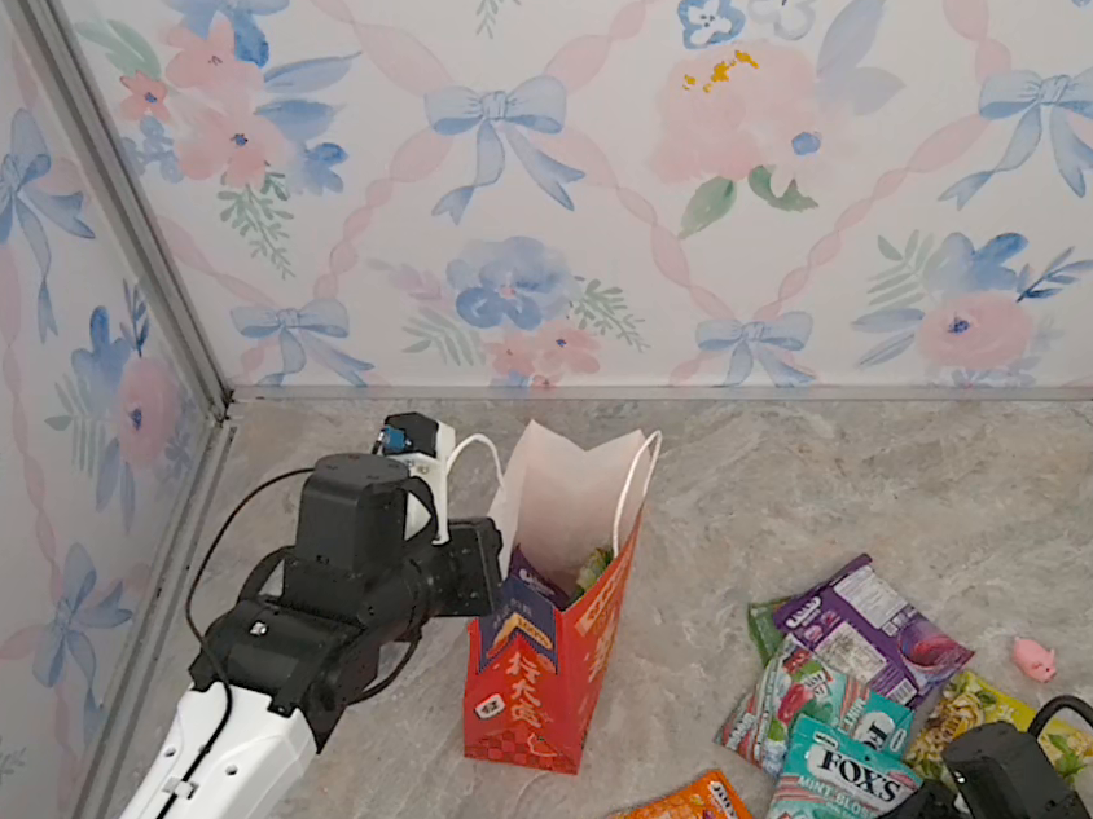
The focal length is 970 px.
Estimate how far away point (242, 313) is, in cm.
117.6
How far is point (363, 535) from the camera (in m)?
0.570
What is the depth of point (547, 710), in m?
0.853
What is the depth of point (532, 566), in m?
0.983
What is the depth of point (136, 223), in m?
1.036
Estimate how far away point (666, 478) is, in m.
1.154
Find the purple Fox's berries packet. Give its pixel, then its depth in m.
(530, 606), 0.751 m
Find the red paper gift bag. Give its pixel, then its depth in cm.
(563, 516), 91.0 cm
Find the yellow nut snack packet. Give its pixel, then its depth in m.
(964, 703), 0.937 m
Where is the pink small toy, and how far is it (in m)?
(1034, 660), 0.969 m
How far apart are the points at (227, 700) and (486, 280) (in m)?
0.733
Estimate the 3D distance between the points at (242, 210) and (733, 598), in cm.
68.6
